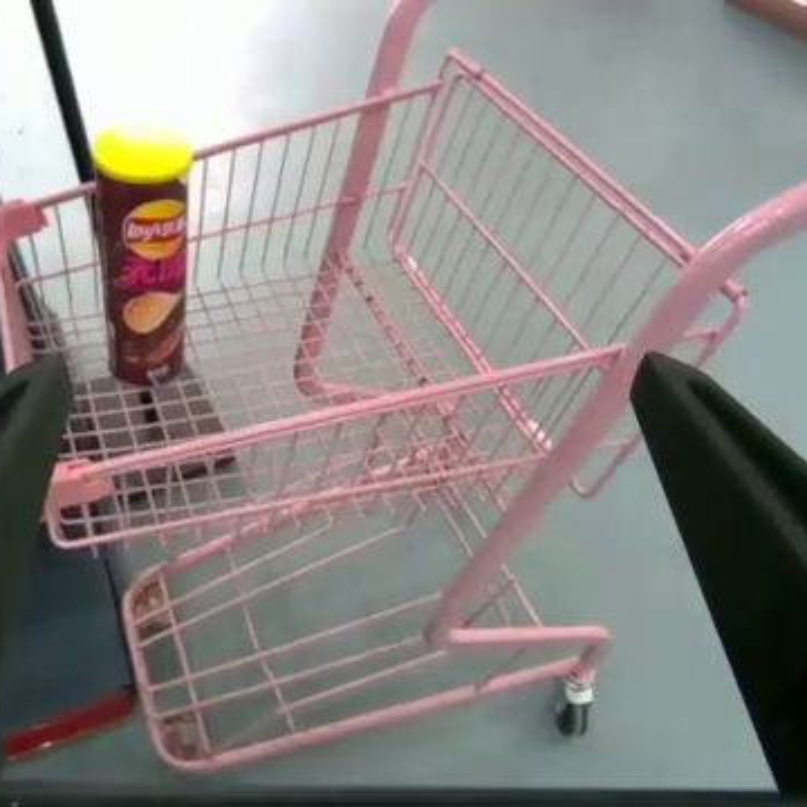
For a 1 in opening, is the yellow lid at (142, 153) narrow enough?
no
